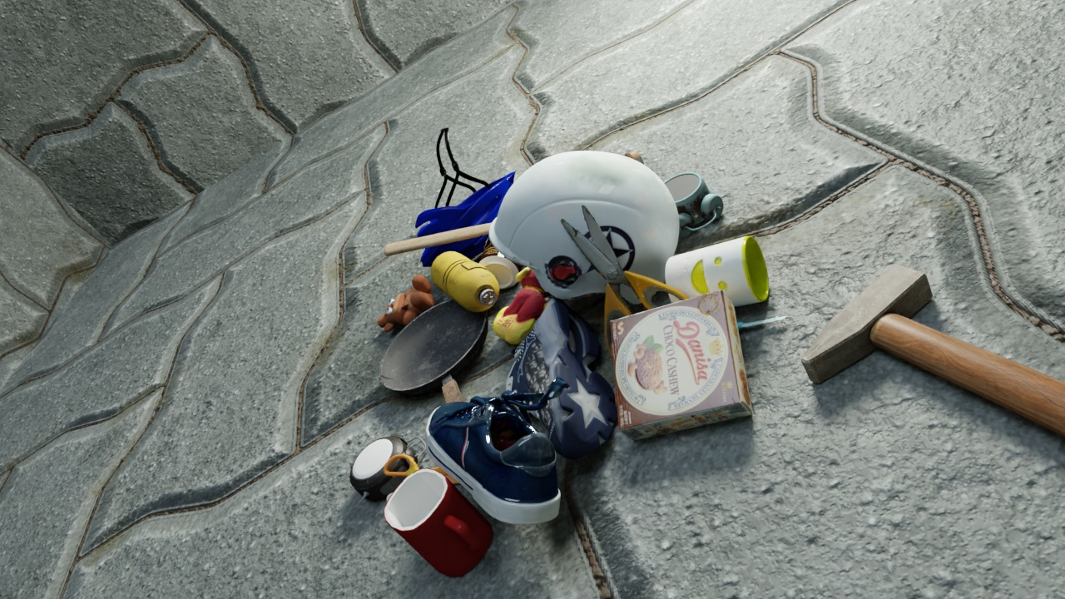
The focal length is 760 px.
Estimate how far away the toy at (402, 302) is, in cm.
136.9
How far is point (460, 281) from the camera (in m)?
1.185
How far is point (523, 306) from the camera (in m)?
1.128
